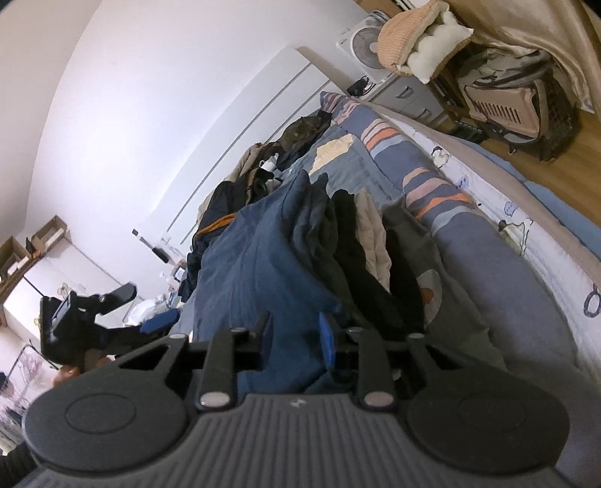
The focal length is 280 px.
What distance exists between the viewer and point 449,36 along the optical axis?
0.711 metres

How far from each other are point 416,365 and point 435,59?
1.181 metres

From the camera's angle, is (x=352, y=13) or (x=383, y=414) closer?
(x=383, y=414)

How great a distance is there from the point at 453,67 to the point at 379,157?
2.732ft

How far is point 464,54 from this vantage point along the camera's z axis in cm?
80.3

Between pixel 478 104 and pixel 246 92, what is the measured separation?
142.3cm

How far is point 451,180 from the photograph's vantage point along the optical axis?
0.370 metres

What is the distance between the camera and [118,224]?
2.277m

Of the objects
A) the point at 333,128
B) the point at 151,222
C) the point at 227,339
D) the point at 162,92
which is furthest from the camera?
the point at 151,222

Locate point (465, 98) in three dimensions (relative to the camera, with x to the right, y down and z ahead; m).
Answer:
(0.709, -0.644, 0.887)

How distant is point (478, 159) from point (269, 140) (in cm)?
160.8

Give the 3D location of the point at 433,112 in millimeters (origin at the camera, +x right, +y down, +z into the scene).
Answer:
(800, -814, 1356)

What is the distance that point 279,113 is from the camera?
1673 mm

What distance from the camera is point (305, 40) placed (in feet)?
4.775

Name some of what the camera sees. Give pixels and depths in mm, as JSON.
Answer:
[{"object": "white wall", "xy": [150, 94], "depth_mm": 1635}]

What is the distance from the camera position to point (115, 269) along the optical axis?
8.514 ft

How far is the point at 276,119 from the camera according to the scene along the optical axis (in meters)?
1.695

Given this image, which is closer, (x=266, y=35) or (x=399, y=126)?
(x=399, y=126)
